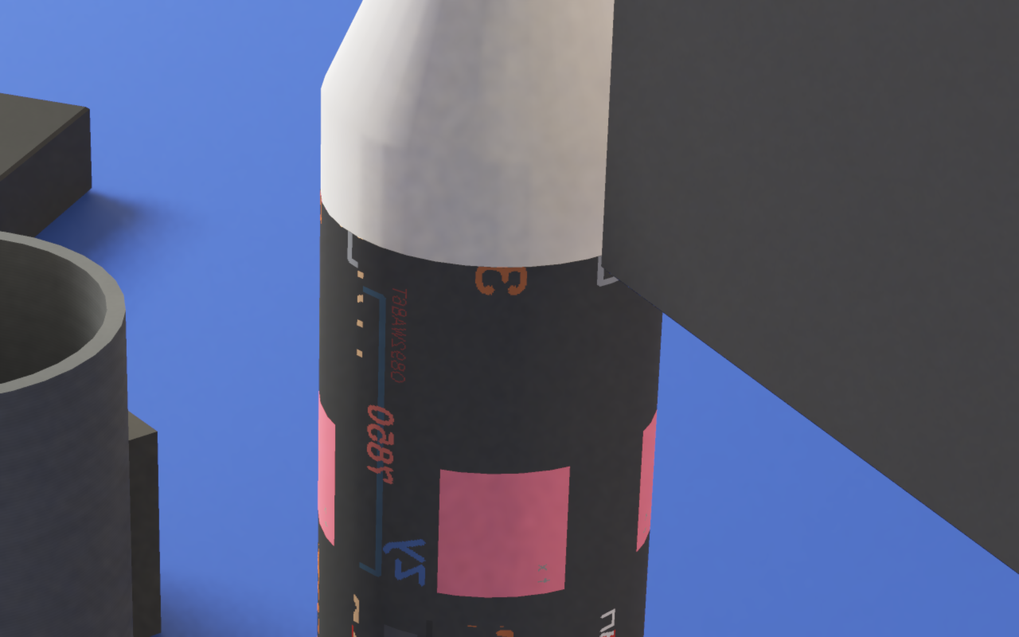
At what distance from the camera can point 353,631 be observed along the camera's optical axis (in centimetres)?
56.0

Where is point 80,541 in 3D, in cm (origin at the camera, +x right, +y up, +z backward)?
(-6.9, -3.6, -51.2)

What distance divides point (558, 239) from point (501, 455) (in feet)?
0.13

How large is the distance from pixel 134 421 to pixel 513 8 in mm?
141

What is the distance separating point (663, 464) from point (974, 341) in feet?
0.90

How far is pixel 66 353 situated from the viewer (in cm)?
54.2

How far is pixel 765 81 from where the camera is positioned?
0.45m

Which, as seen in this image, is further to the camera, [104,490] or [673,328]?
[673,328]

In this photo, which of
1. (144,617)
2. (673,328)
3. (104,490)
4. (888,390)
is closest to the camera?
(888,390)

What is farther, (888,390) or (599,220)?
(599,220)

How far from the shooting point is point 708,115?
0.47 m

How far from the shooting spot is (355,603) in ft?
1.83

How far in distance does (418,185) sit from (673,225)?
1.98 inches

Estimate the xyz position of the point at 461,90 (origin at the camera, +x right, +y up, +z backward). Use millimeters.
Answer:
(-8, 36, -510)

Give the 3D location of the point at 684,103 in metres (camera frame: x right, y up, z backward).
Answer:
(0.026, 0.032, -0.475)

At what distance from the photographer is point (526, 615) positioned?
0.55m

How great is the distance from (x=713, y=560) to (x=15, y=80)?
308 mm

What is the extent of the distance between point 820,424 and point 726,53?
0.180 feet

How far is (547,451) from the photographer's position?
0.54 metres

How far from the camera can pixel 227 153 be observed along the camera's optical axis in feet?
2.76

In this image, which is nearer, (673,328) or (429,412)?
(429,412)

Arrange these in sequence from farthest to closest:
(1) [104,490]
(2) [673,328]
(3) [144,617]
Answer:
(2) [673,328]
(3) [144,617]
(1) [104,490]

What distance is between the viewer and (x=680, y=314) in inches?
19.19
